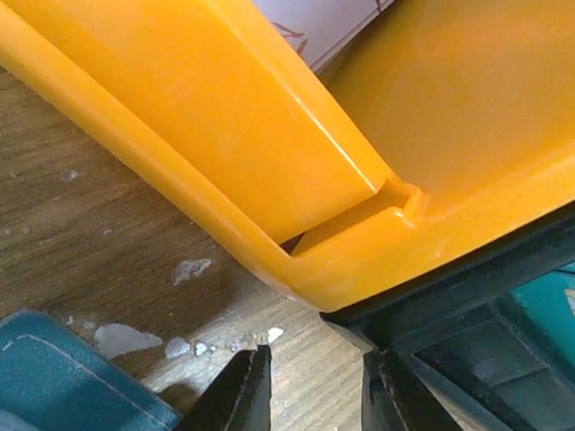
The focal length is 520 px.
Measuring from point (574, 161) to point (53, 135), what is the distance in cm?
8.2

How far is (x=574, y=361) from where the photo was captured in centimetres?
11.7

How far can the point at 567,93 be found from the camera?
68 mm

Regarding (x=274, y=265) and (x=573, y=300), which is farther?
(x=573, y=300)

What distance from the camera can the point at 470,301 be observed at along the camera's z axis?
0.082m

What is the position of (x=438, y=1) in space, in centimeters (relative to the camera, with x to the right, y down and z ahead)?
(3.0, -4.3, 10.1)

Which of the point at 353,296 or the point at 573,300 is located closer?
the point at 353,296

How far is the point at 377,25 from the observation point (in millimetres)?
114

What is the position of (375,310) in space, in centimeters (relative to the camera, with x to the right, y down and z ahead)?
(1.4, 1.6, 8.5)

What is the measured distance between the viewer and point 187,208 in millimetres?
76

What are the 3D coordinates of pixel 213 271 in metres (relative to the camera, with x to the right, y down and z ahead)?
(-0.015, 0.012, 0.111)

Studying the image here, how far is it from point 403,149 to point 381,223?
1.6 cm

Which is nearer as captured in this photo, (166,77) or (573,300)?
(166,77)

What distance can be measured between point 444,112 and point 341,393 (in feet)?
0.268

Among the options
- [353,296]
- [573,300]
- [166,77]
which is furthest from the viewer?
[573,300]

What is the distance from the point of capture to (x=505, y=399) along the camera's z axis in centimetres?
11.1

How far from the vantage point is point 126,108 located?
0.065 meters

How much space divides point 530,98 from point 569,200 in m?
0.015

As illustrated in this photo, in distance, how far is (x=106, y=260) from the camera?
0.323ft

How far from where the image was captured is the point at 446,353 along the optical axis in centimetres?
9.7

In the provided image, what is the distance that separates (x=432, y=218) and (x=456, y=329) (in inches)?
1.11

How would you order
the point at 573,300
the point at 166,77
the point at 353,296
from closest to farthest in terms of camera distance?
the point at 166,77 < the point at 353,296 < the point at 573,300
